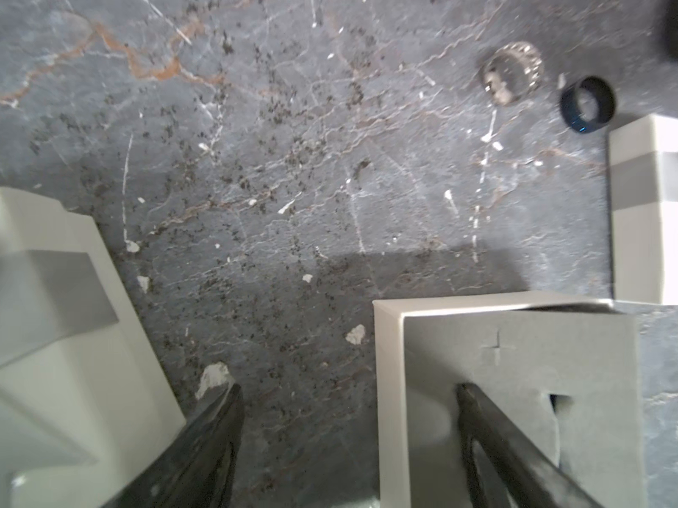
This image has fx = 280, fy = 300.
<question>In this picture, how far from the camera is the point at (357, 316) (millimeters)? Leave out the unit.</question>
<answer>109</answer>
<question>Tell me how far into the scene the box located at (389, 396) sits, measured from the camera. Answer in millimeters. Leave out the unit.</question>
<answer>93</answer>
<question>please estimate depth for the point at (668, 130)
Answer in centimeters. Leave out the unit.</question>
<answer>10.7</answer>
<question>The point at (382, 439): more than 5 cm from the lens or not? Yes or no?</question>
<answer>yes</answer>
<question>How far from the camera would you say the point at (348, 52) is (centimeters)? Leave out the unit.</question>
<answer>11.4</answer>
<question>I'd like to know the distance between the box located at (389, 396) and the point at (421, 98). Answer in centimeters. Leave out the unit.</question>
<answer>10.9</answer>
